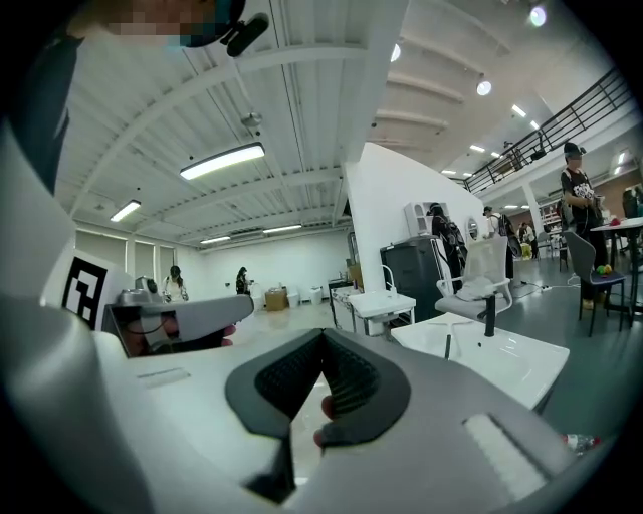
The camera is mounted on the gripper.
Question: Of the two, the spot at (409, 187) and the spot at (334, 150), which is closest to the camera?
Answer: spot at (334, 150)

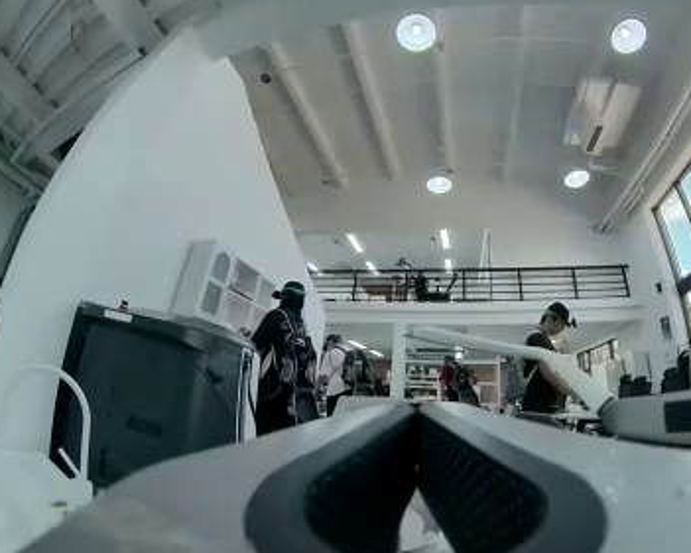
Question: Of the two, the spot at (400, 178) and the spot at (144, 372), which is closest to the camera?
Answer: spot at (144, 372)

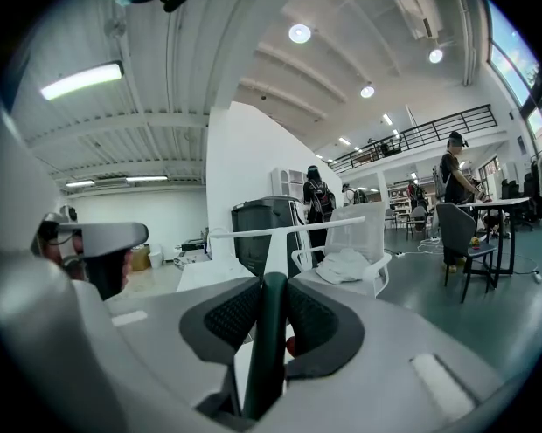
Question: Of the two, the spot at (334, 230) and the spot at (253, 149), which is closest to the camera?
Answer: spot at (334, 230)

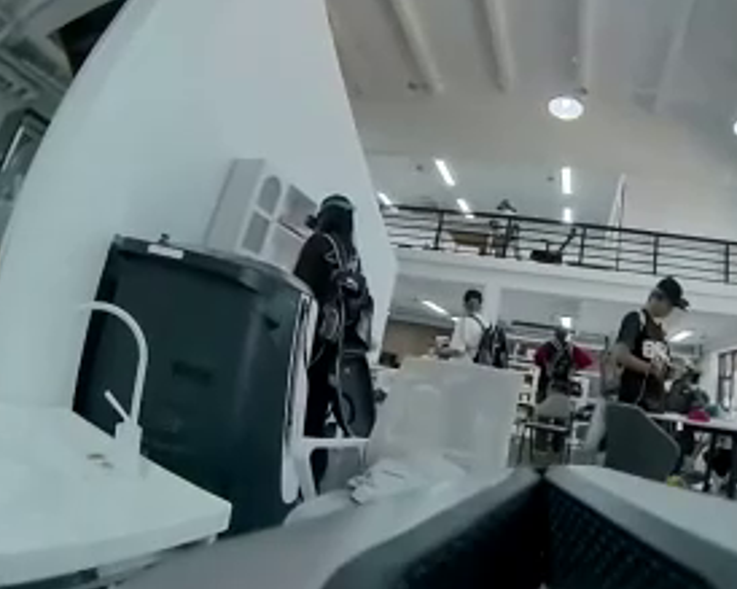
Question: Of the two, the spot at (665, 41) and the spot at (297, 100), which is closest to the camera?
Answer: spot at (297, 100)

